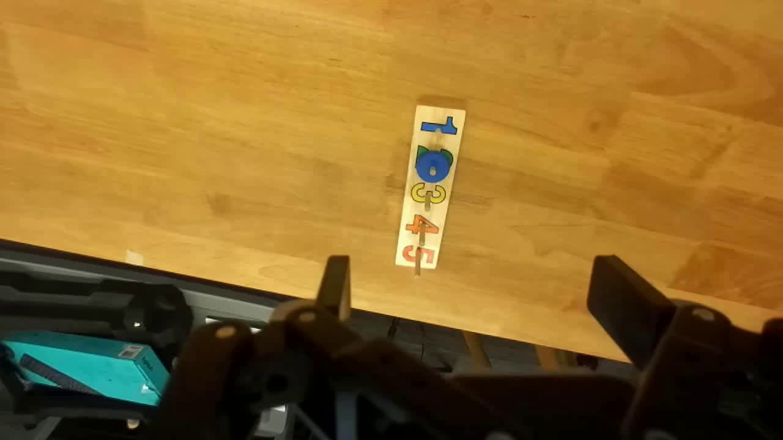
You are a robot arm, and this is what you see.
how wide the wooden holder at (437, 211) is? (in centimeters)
5.4 centimeters
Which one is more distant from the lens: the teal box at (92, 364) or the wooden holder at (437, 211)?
the teal box
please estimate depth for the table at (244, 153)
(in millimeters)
534 millimeters
